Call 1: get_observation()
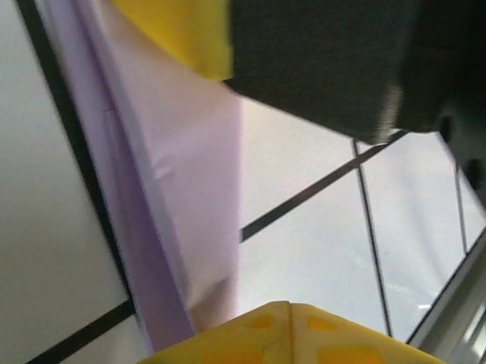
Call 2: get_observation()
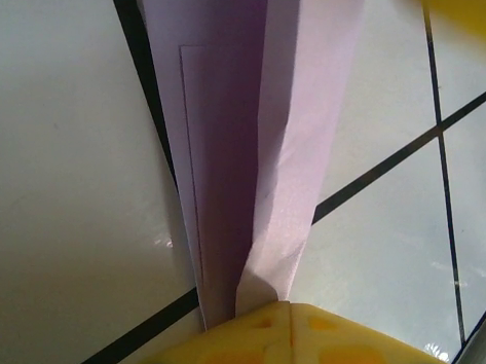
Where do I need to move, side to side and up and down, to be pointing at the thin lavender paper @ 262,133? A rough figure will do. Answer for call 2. Left by 0 centimeters and up by 4 centimeters
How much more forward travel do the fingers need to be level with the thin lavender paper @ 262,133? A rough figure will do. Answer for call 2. About 1 centimeter
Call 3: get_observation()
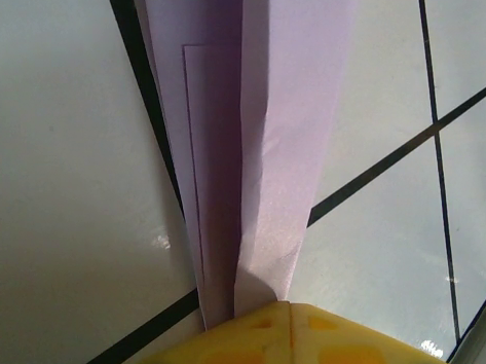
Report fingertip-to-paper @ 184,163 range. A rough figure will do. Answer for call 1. About 5 centimeters
